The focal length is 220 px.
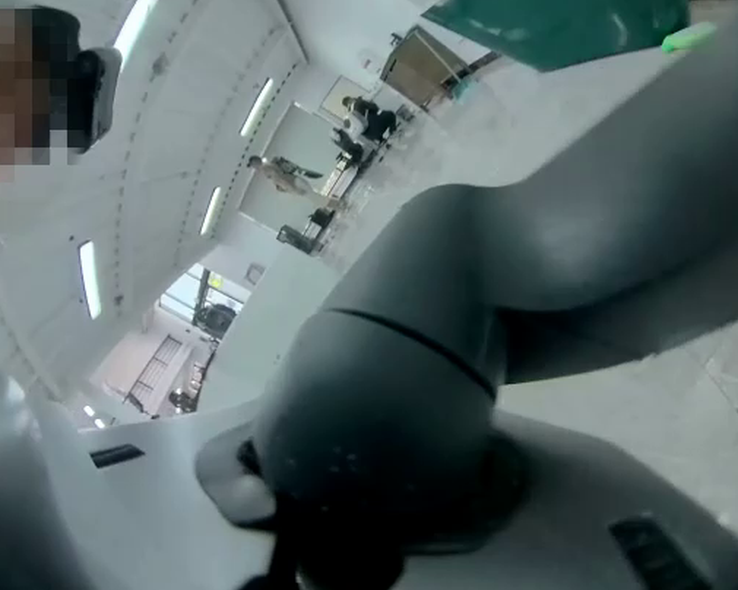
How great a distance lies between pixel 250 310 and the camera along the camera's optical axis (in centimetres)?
116.7

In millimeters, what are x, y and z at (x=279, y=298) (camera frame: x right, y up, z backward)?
(-590, -28, -1408)

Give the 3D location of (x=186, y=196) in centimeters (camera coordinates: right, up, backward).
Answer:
(-354.6, 187.3, -330.3)

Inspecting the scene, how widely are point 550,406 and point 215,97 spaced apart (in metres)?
4.747

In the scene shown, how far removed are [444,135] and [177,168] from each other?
4002 mm

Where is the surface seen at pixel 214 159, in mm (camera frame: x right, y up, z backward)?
(-3160, 2724, -3478)

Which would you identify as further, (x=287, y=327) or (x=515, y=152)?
(x=287, y=327)

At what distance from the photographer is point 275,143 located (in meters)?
4.727

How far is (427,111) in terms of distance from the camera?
2264 millimetres

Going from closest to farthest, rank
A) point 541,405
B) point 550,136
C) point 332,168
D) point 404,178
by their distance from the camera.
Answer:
1. point 541,405
2. point 550,136
3. point 404,178
4. point 332,168

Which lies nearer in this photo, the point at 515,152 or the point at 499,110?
the point at 515,152

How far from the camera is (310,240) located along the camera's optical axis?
625.5 centimetres

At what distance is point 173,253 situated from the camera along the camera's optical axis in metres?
3.921

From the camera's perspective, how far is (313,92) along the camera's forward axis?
4.046 meters

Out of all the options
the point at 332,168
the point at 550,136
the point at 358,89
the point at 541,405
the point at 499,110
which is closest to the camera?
the point at 541,405

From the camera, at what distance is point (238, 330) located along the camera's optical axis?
40.26 inches

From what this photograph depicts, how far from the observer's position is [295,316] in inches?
54.72

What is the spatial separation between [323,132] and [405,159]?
4167 millimetres

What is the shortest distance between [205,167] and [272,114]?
7.663 feet

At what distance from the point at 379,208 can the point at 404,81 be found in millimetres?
1570

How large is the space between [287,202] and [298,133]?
6.185 feet

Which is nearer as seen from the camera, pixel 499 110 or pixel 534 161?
pixel 534 161

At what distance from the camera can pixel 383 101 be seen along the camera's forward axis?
10.155 ft
